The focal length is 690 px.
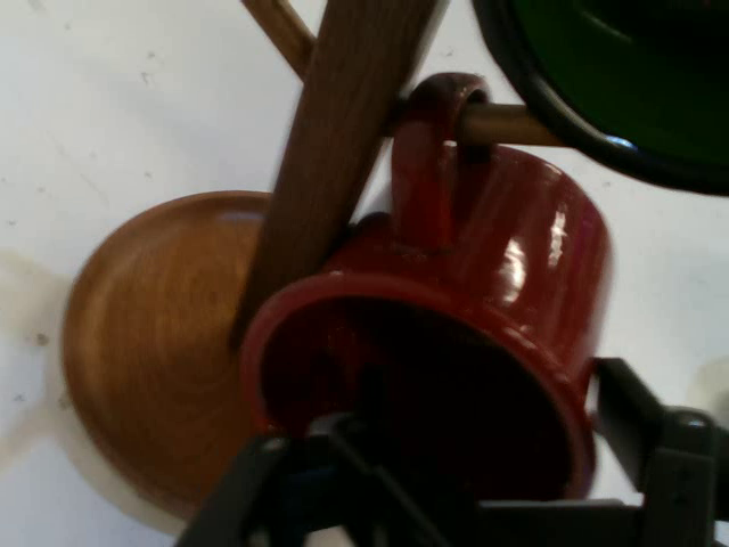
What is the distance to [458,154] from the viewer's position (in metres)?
0.17

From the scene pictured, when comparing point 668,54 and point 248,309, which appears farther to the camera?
point 248,309

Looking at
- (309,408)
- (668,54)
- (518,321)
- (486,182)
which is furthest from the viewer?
(309,408)

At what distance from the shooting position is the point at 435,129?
15.9 centimetres

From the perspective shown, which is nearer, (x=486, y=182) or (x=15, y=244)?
(x=486, y=182)

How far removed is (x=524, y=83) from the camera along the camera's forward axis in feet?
0.36

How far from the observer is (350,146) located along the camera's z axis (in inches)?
6.66

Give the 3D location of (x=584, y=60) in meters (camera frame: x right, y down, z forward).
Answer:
(0.035, -0.034, 0.111)

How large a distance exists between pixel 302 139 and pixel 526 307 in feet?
0.23

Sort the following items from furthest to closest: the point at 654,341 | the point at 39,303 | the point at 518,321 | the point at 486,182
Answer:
1. the point at 654,341
2. the point at 39,303
3. the point at 486,182
4. the point at 518,321

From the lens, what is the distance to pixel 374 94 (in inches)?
6.20

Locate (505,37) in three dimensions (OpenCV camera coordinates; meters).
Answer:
(0.021, -0.036, 0.107)

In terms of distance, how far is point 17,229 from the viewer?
28.7 centimetres

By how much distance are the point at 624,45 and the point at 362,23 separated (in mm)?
57

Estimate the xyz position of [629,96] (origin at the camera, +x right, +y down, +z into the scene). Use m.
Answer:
(0.043, -0.028, 0.112)

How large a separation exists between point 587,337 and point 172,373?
0.15 metres

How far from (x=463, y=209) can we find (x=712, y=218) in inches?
12.82

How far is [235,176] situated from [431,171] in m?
0.20

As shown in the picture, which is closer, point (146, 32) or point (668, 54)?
point (668, 54)

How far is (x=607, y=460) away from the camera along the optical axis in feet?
1.00

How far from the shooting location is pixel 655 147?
0.359ft

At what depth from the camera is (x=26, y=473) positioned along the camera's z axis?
23.1 cm

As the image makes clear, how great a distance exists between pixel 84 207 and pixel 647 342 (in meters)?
0.28
